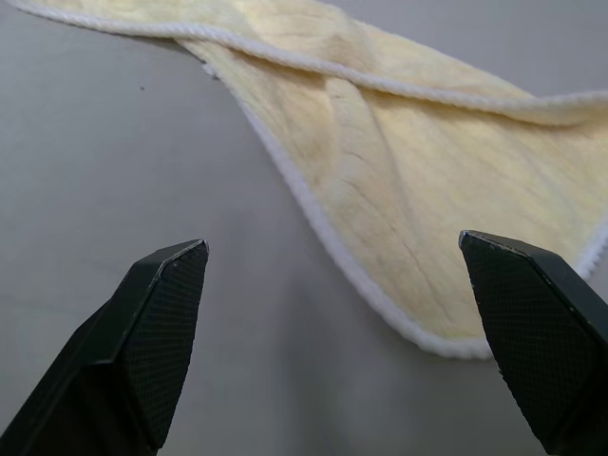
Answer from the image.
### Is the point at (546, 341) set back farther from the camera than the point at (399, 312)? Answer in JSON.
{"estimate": false}

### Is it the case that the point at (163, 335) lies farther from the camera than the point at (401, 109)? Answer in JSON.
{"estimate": false}

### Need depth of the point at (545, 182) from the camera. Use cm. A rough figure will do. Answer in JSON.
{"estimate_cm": 20}

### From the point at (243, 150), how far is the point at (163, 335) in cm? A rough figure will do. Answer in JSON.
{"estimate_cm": 13}

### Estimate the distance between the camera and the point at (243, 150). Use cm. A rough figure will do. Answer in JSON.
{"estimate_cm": 19}

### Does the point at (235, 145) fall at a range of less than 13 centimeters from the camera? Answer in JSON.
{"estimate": false}

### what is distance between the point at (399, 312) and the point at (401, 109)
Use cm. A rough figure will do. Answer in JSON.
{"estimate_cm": 13}

